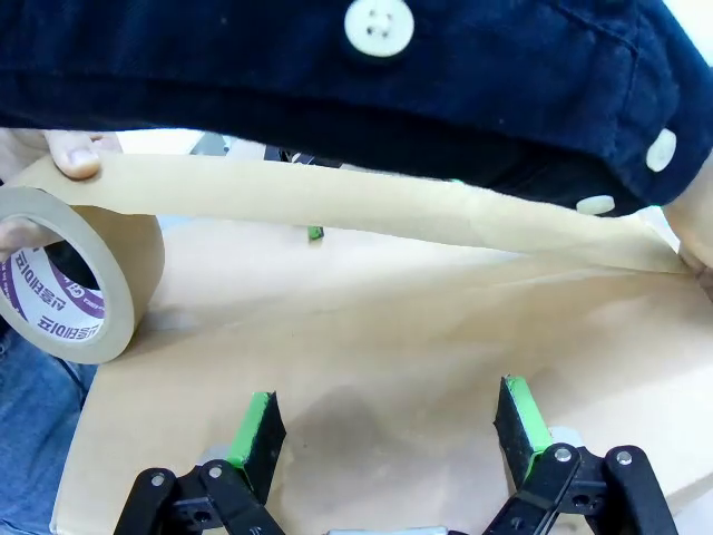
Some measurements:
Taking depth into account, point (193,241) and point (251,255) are 101 millimeters apart.
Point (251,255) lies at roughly 422 millimeters from the camera.
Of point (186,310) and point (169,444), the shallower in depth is point (169,444).
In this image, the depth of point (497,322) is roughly 303 millimeters.
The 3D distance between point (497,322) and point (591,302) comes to 86 millimeters.
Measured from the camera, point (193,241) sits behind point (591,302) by 170 millimeters.
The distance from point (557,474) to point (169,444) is 272 millimeters.
